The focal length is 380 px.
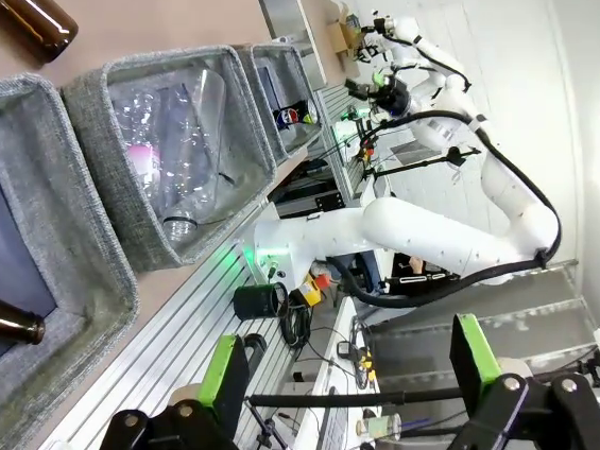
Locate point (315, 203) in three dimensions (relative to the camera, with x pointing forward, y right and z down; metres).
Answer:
(2.465, 0.103, -0.141)

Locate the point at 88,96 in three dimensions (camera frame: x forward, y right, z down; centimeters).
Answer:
(30.1, -19.3, -11.9)

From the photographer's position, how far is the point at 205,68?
1.715 ft

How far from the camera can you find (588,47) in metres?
2.098

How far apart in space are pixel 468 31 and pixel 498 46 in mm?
280

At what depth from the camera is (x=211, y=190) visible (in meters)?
0.575

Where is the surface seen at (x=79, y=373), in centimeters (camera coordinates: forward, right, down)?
(23.6, -16.3, 10.8)

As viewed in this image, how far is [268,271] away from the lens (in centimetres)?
93.6

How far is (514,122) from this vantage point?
9.549 feet

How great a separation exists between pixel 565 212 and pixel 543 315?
3.571 ft

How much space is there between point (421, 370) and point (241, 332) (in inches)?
130.51

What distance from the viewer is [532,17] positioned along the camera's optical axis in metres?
2.424

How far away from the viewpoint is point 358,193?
2173mm

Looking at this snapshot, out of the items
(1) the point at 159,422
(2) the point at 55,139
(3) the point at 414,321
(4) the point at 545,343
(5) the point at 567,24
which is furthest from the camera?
(3) the point at 414,321

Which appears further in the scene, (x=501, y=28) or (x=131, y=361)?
(x=501, y=28)

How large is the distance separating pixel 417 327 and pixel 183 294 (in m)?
3.774

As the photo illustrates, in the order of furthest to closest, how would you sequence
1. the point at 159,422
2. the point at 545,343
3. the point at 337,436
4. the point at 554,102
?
the point at 545,343 → the point at 554,102 → the point at 337,436 → the point at 159,422

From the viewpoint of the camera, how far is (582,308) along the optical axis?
3185 mm

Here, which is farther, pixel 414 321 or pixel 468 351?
pixel 414 321

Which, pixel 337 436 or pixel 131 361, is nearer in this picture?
pixel 131 361

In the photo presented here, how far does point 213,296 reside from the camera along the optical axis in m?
0.797

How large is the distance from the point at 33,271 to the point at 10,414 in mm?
132

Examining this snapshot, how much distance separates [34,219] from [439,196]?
3.598m
